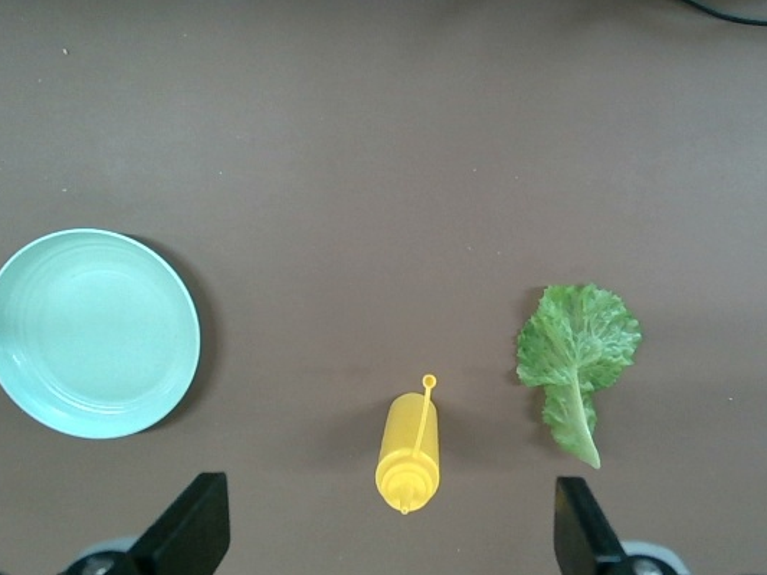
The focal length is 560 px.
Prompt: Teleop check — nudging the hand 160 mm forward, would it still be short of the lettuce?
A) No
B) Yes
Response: B

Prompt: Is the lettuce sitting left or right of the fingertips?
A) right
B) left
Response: A

